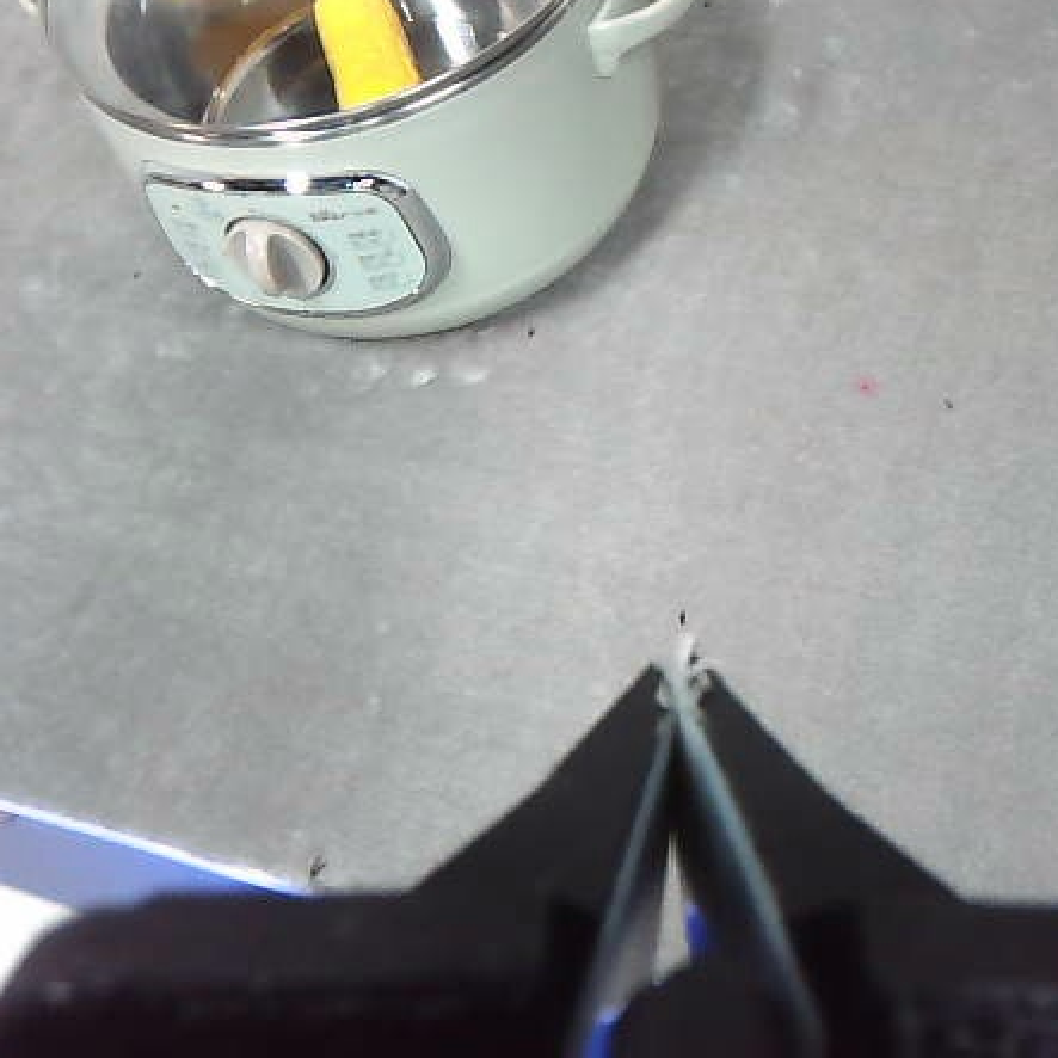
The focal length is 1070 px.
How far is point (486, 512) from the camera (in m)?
0.46
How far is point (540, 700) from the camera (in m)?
0.42
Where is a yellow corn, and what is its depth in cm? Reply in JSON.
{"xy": [364, 37], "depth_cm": 49.9}
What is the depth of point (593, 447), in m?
0.47
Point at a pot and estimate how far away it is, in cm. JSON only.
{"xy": [359, 163], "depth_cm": 40.0}
